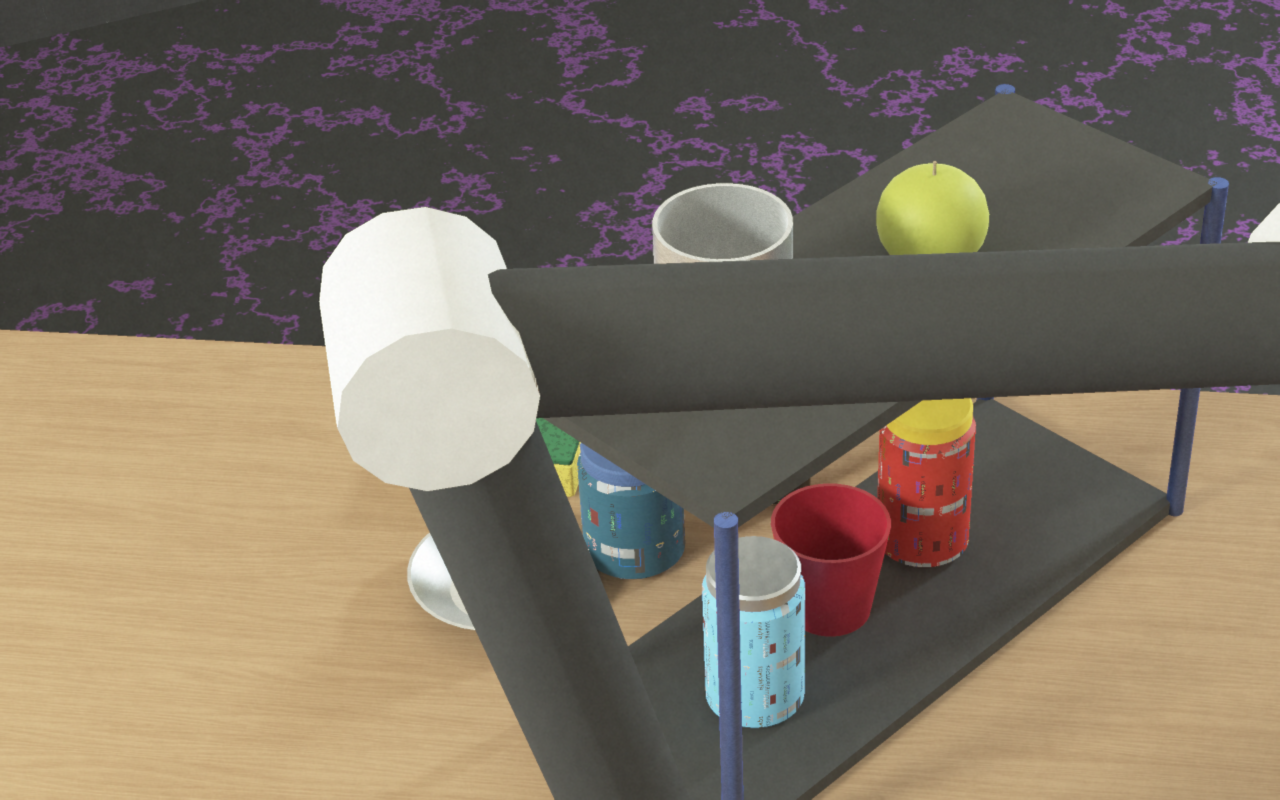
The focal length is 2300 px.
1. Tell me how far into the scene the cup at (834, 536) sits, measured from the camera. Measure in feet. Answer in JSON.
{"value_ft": 6}
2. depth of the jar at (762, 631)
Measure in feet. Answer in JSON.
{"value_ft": 5}
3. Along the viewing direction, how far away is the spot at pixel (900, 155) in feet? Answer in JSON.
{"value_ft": 6}
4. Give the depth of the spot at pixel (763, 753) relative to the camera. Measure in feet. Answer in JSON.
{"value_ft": 5}
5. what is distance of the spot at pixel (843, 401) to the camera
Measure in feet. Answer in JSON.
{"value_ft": 4}
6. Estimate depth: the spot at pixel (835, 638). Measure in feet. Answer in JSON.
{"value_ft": 6}
